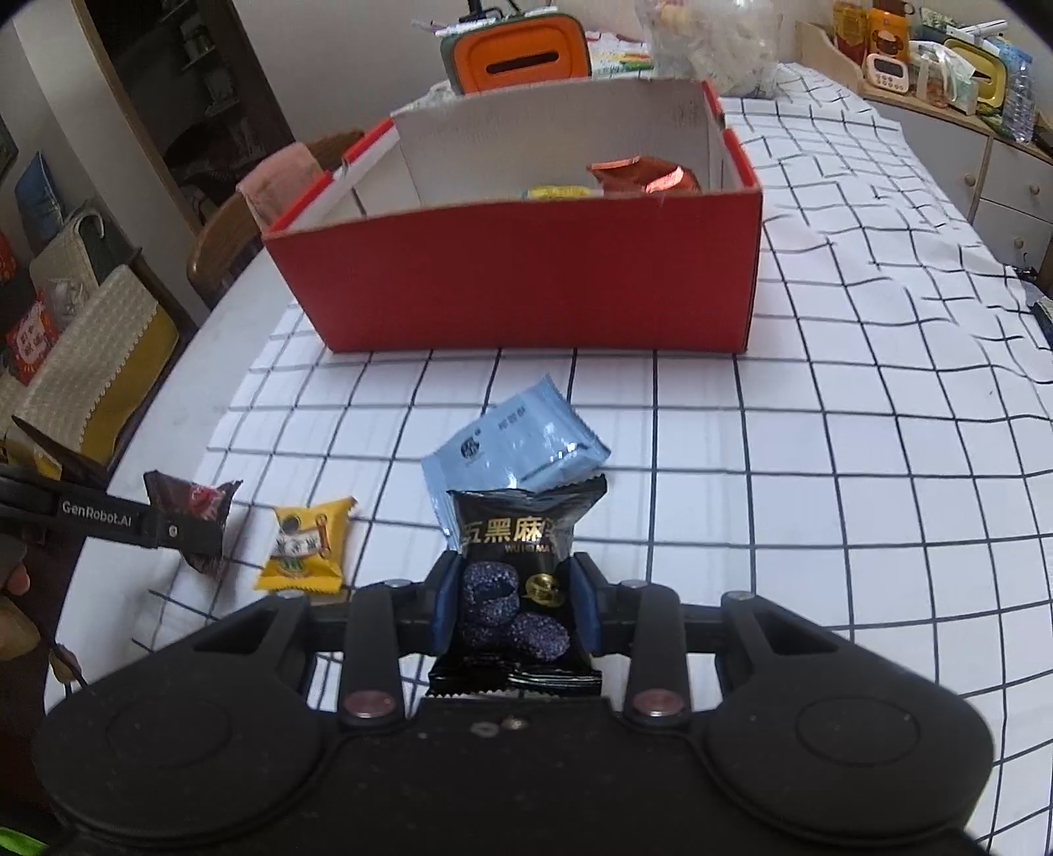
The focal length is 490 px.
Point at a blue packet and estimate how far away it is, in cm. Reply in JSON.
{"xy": [532, 441], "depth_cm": 22.9}
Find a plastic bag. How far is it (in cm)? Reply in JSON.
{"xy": [685, 45], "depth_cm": 46.0}
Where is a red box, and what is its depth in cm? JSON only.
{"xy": [414, 247], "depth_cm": 23.6}
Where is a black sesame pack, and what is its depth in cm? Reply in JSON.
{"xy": [513, 640], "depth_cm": 12.2}
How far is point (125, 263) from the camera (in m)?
1.329
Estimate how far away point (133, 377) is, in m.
1.409
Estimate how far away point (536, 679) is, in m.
0.118
